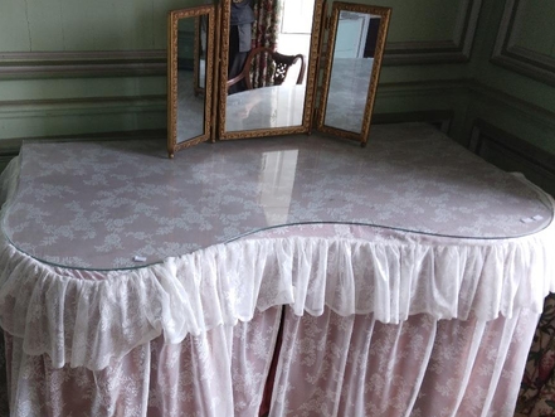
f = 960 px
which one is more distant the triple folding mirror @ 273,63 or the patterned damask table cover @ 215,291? The triple folding mirror, I'd say.
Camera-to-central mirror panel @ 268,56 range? Estimated at 2.3 m.
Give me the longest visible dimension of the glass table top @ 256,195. Roughly 1.2 m.
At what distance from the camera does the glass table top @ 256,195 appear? Somewhere near 2.2 m.
